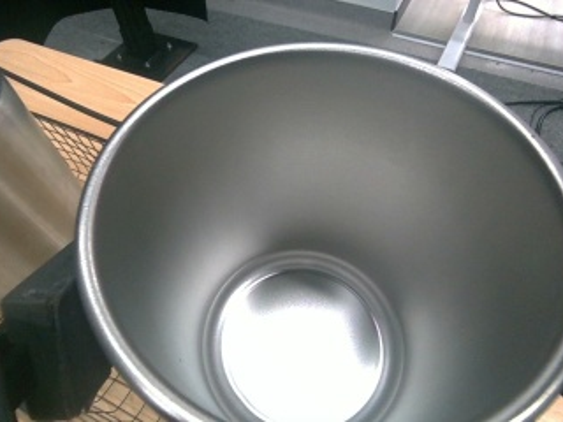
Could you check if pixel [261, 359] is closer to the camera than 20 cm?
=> yes
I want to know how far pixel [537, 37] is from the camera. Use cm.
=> ~157.9 cm
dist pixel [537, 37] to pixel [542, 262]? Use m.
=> ~1.957 m
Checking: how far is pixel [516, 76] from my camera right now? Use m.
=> ~1.445 m
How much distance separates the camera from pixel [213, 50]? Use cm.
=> ~153.4 cm
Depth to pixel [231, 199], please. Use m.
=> ~0.102 m
